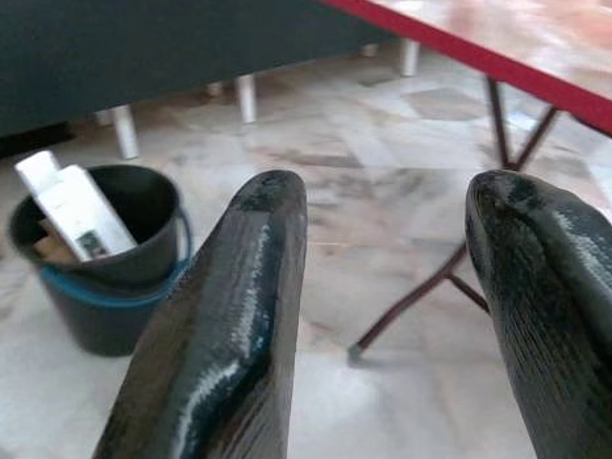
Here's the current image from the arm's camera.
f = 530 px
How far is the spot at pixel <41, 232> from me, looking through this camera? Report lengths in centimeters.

about 100.0 centimetres

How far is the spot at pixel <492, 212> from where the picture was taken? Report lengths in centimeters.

about 8.1 centimetres

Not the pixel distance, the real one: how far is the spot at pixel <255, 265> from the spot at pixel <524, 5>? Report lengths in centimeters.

about 45.6 centimetres

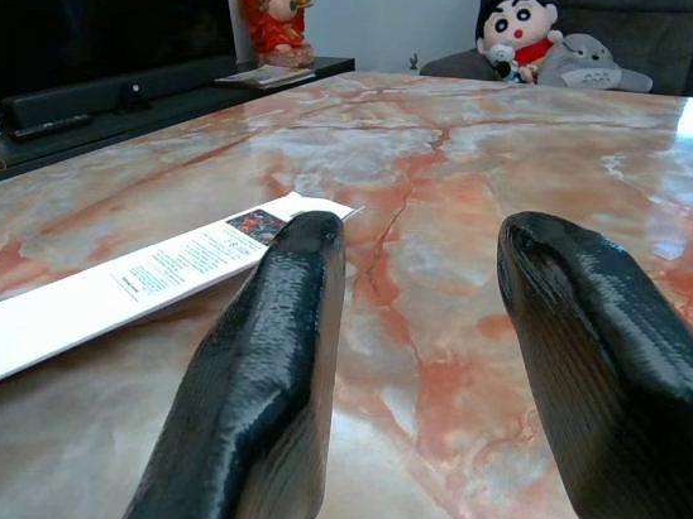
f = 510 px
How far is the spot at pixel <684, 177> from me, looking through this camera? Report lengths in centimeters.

about 44.3 centimetres

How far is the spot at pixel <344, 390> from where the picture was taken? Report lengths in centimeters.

about 24.4 centimetres

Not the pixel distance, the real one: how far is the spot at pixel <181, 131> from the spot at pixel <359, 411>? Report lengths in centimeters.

about 52.7 centimetres

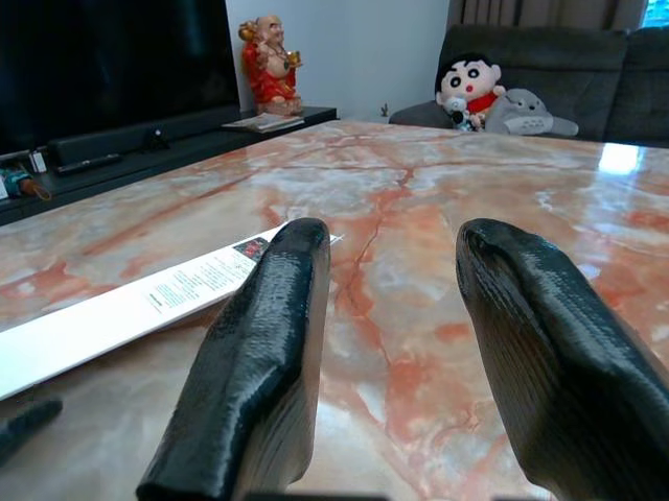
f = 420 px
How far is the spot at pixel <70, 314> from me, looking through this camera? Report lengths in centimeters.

about 27.0 centimetres

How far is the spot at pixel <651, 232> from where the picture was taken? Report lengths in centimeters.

about 40.7 centimetres

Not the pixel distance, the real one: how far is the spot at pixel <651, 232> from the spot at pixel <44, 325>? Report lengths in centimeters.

about 51.0 centimetres

